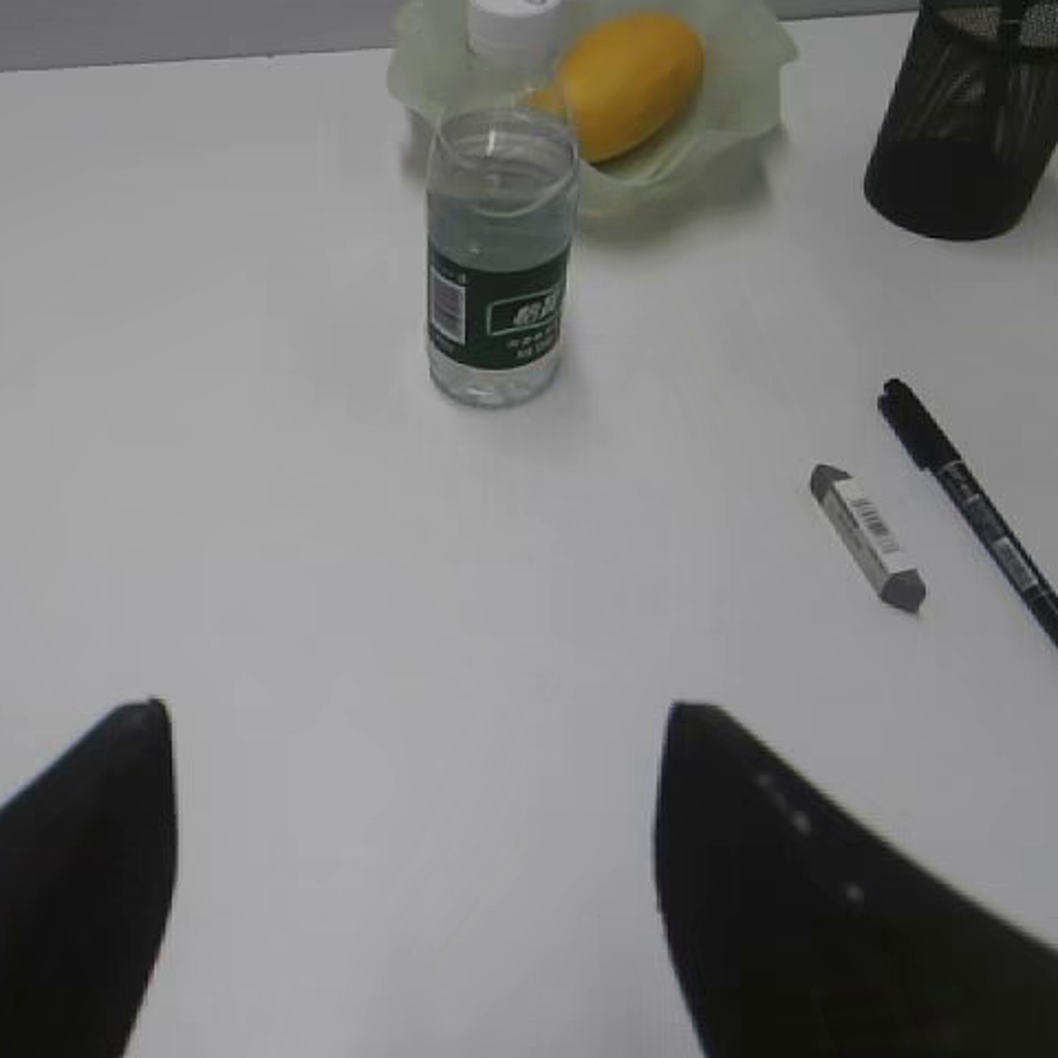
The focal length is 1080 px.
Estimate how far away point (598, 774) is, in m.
0.36
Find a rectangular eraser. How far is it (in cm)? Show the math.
Pixel: (860, 527)
Endpoints: (820, 466), (915, 609)
Span in pixels = sqrt((915 - 820)^2 + (609 - 466)^2) = 172 px
True span ≈ 6.4 cm
Distance = focal length * true span / span in pixels = 1080 * 6.4 / 172 = 40.2 cm
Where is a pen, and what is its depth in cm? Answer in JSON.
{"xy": [933, 452], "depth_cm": 44.1}
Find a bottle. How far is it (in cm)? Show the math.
Pixel: (503, 170)
Endpoints: (428, 203), (576, 203)
Span in pixels = 576 - 428 = 148 px
True span ≈ 5.6 cm
Distance = focal length * true span / span in pixels = 1080 * 5.6 / 148 = 40.9 cm
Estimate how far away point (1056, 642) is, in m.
0.39
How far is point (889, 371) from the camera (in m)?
0.48
